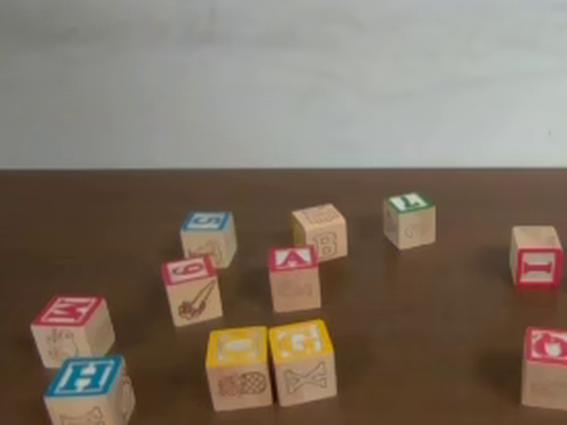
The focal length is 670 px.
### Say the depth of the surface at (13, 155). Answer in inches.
The depth is 27.5 in.

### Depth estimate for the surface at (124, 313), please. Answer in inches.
18.0 in from the camera.

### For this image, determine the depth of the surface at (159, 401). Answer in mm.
Roughly 370 mm from the viewpoint.

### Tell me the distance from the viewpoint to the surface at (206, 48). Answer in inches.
Roughly 24.2 in.

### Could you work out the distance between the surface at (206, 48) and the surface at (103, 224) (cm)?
Just about 17.6 cm.

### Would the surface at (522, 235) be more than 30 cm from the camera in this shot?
yep

